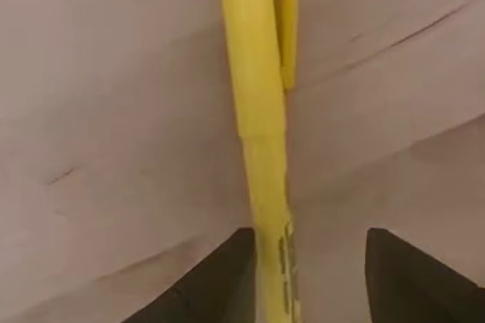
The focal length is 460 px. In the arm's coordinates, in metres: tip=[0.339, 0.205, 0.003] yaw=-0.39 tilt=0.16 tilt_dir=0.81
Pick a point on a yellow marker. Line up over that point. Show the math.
Yellow marker: pixel (261, 34)
Spot straight below the gripper: (307, 232)
Offset right in the picture: about -0.013 m
Offset up in the picture: about 0.049 m
Picture right, in the arm's axes = (cos(yaw), sin(yaw)) = (cos(-0.39), sin(-0.39)) = (0.925, -0.380)
Picture up, in the arm's axes = (-sin(yaw), cos(yaw)) = (0.380, 0.925)
Move = offset right * picture right + offset up * picture up = -0.013 * (0.925, -0.380) + 0.049 * (0.380, 0.925) = (0.007, 0.050) m
Target = tip + move = (0.339, 0.205) + (0.007, 0.050) = (0.346, 0.255) m
Distance to move = sqrt(0.007^2 + 0.050^2) = 0.050 m
Lined up before the move (within 0.02 m)? 0.050 >= 0.02, so no
